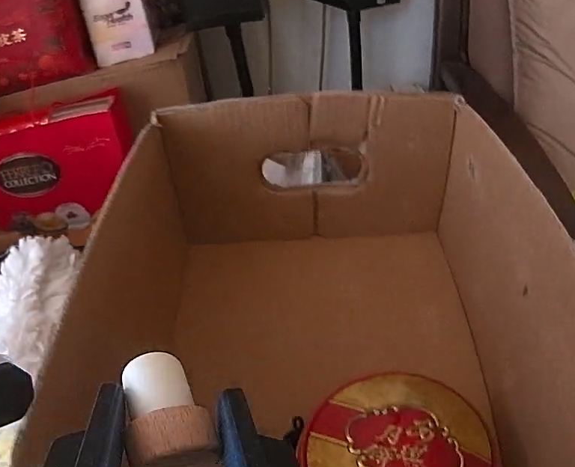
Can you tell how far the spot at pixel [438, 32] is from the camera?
About 921 mm
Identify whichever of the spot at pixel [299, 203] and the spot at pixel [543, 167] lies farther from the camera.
The spot at pixel [543, 167]
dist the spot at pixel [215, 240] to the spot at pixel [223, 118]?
About 124 mm
